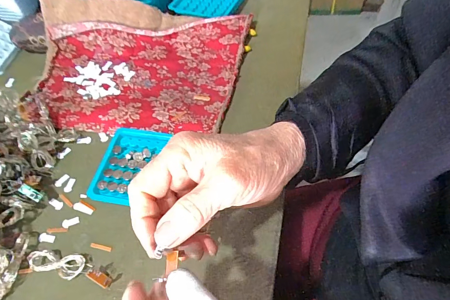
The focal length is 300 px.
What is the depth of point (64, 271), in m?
0.277
